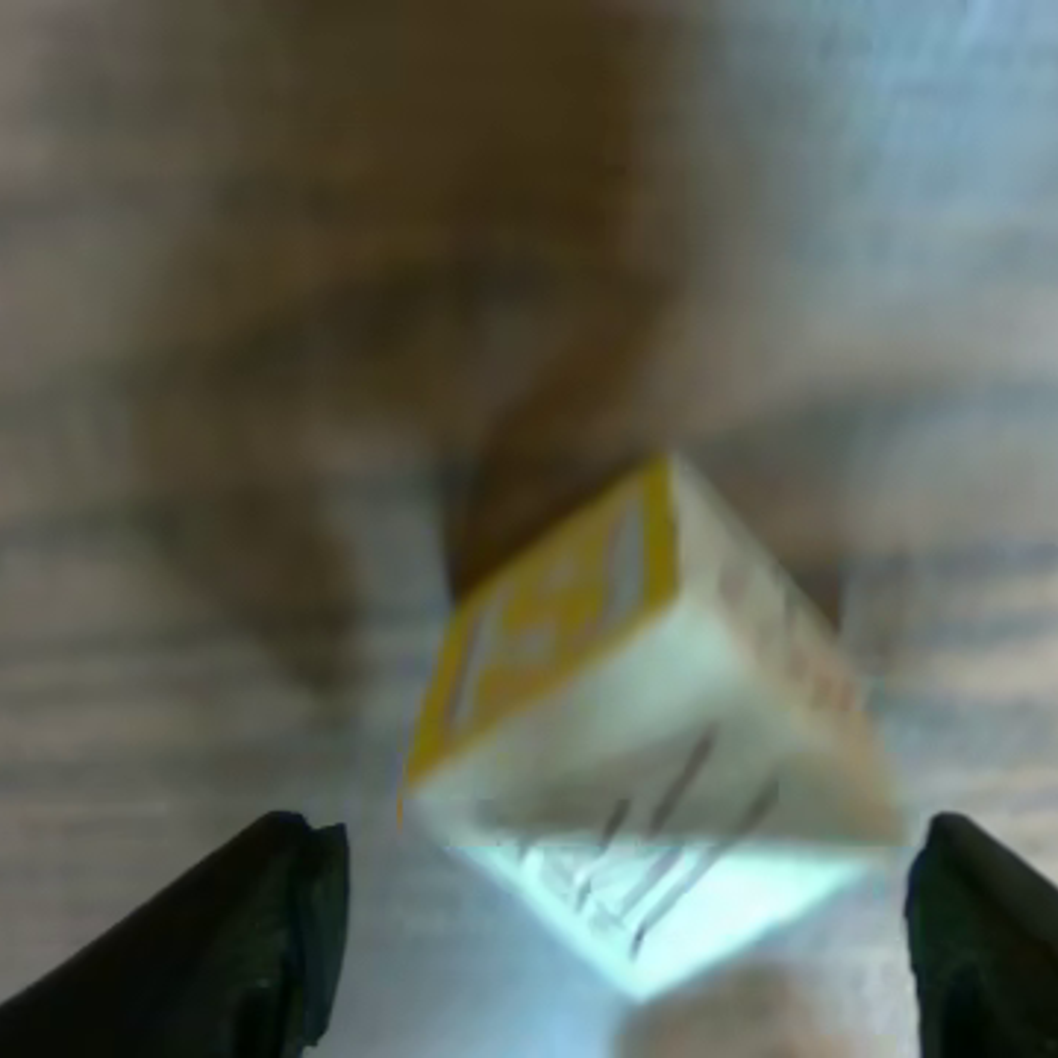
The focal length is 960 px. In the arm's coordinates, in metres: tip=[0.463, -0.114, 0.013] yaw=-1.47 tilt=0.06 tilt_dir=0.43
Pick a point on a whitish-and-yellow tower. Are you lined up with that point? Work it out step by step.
Whitish-and-yellow tower: at (650, 733)
Spot straight below the gripper: (584, 869)
Gap right in the image ≈ 0.005 m
Gap up in the image ≈ 0.027 m
Image right, in the arm's axes = (cos(yaw), sin(yaw)) = (cos(-1.47), sin(-1.47)) = (0.101, -0.995)
Image up, in the arm's axes = (-sin(yaw), cos(yaw)) = (0.995, 0.101)
Move = gap right × image right + gap up × image up = 0.005 × (0.101, -0.995) + 0.027 × (0.995, 0.101) = (0.027, -0.002) m
Goal = tip + move = (0.463, -0.114) + (0.027, -0.002) = (0.490, -0.116) m
Distance to move = √(0.027² + (-0.002)²) = 0.027 m
Lined up (within 0.02 m)? 0.027 ≥ 0.02, so no
